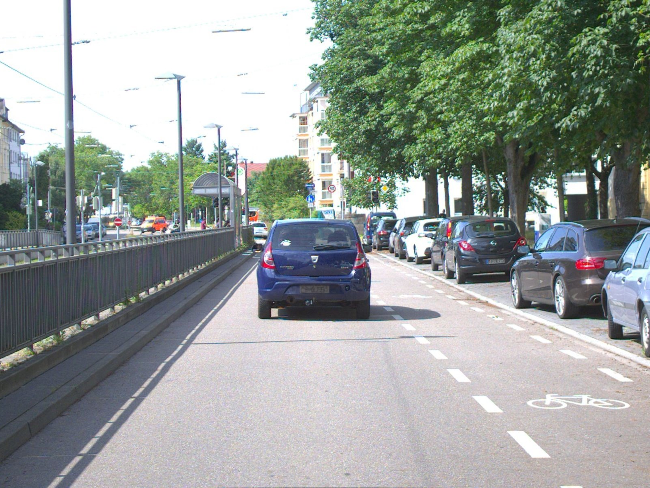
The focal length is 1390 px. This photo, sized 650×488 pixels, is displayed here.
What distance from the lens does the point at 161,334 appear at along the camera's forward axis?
56.6 ft

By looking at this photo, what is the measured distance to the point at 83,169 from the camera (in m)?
16.2

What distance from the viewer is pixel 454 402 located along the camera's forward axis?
37.7 ft

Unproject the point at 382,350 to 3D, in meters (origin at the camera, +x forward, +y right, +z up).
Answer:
(16.01, 0.66, -1.21)

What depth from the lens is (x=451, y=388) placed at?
40.7 feet

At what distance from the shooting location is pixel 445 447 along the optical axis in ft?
30.1

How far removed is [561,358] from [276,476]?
7.38 m

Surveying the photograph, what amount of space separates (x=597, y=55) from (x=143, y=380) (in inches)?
548

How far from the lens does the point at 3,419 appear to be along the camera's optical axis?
9655mm

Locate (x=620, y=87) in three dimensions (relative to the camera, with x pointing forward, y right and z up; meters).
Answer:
(24.96, 5.30, 2.79)

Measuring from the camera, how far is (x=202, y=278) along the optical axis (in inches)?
1165

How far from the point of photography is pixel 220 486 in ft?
25.9

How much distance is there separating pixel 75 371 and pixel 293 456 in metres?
4.15

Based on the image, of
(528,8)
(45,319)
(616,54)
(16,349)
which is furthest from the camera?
(528,8)

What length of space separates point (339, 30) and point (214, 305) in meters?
40.7

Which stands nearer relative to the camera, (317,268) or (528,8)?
(317,268)

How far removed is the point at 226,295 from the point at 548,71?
7.48 meters

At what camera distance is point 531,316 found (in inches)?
857

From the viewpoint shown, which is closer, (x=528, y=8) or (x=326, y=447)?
(x=326, y=447)

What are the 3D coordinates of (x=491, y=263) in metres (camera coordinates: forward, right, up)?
(31.45, 3.77, -0.44)

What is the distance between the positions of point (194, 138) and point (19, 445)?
77.0 feet

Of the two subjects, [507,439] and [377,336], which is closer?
[507,439]

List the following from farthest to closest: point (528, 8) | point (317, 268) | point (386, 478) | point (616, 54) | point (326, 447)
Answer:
point (528, 8) → point (616, 54) → point (317, 268) → point (326, 447) → point (386, 478)
